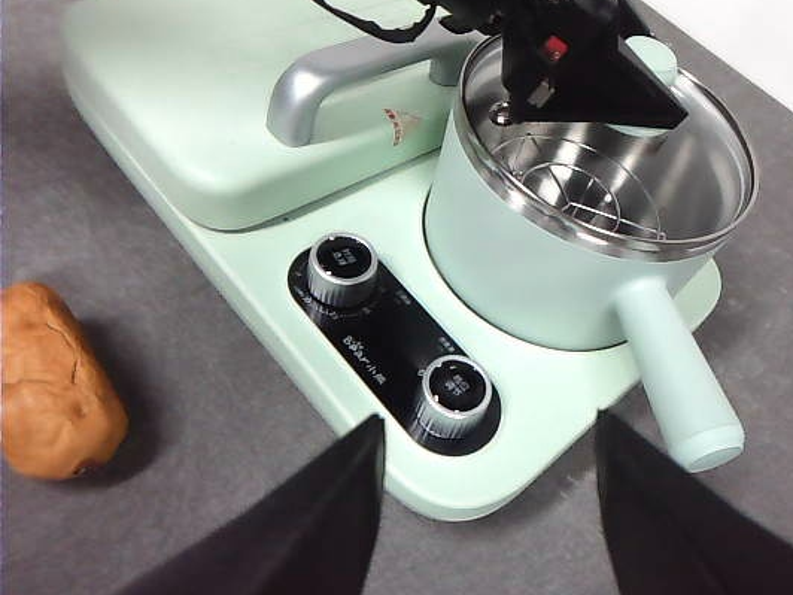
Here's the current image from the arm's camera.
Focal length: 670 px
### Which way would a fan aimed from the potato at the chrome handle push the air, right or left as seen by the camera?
right

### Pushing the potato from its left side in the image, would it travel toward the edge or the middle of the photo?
the middle

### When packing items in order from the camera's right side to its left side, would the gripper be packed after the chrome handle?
no

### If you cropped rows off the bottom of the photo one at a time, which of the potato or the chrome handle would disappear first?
the potato

